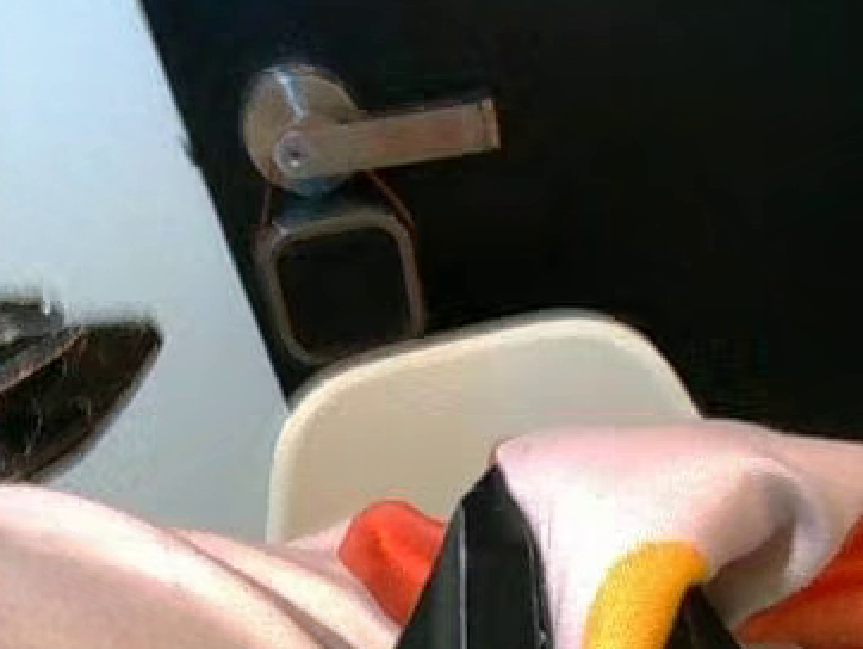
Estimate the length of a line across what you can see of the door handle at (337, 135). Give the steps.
Physical span ≈ 11.6 cm
Endpoints: (244, 119), (458, 157)
Apparent span = √((458 - 244)² + (157 - 119)²) = 217 px
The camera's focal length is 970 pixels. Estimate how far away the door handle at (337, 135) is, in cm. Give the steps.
Distance = focal length · physical span / apparent span = 970 · 11.6 / 217 = 51.9 cm
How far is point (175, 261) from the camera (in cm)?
61.0
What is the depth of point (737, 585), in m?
0.091
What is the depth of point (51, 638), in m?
0.089
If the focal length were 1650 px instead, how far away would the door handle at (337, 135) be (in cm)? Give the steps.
Distance = focal length · physical span / apparent span = 1650 · 11.6 / 217 = 88.2 cm
